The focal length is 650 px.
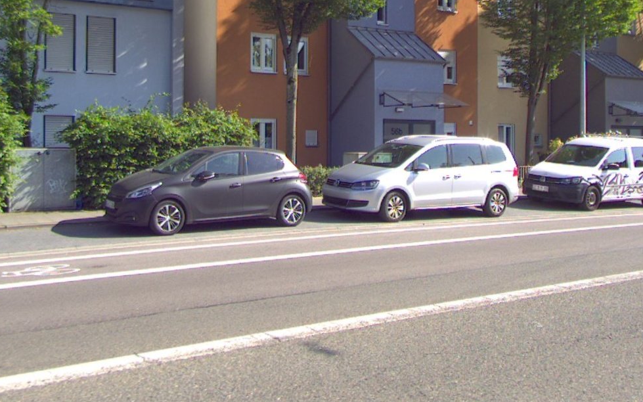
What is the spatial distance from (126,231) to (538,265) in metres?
6.45

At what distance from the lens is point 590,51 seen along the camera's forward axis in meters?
27.9

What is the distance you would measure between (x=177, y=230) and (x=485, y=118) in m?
18.4

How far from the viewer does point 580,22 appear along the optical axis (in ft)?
72.2

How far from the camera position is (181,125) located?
14.5 meters

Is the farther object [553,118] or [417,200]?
[553,118]

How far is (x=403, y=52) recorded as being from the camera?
20.9 m

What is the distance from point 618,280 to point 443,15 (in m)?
19.7

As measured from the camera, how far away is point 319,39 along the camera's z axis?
2209 cm

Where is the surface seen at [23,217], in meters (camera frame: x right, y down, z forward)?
(-5.50, 0.32, 11.48)

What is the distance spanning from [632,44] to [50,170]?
28.3 metres

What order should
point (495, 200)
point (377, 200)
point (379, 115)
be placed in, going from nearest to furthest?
point (377, 200) → point (495, 200) → point (379, 115)

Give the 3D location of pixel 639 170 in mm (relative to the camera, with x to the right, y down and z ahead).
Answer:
(8475, -844, 18522)

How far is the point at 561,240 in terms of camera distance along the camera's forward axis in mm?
10039

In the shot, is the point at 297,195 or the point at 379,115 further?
the point at 379,115

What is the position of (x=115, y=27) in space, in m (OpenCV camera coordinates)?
(-5.81, -4.69, 17.41)

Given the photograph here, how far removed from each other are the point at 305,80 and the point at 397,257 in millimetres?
14280

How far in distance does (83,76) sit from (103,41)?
1.13 metres

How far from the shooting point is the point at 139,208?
1071 cm

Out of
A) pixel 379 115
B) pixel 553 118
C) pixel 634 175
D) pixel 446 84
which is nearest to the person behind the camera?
pixel 634 175

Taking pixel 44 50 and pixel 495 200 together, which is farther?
pixel 44 50

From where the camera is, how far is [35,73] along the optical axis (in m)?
16.3

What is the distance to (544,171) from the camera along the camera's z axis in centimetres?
1729
